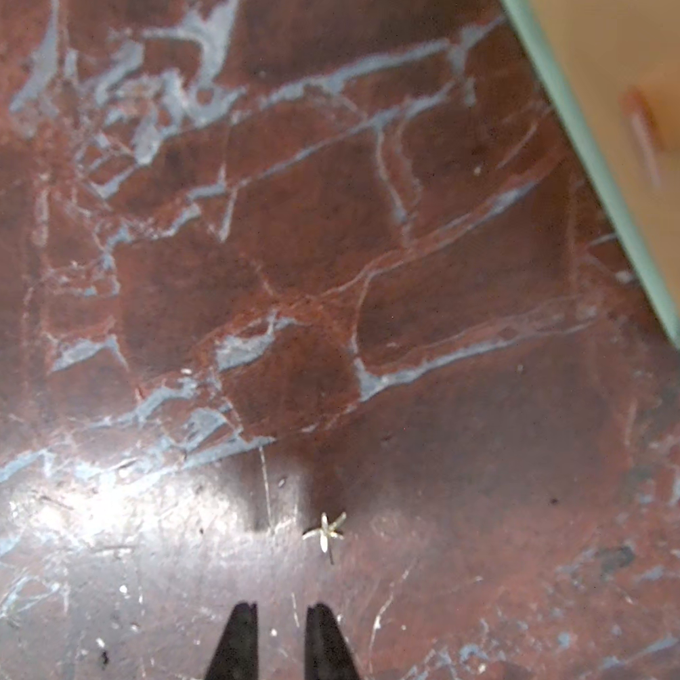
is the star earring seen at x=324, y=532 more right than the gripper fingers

Yes

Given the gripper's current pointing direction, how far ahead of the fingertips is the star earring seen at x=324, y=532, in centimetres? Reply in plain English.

2.0 cm forward.

